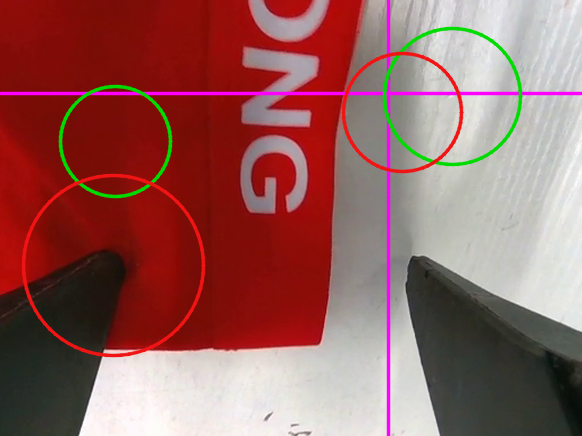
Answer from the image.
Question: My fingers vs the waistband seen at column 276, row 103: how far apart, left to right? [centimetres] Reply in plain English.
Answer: Maybe 0.5 cm right.

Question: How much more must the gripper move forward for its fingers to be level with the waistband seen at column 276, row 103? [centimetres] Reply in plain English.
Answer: Approx. 1.8 cm.

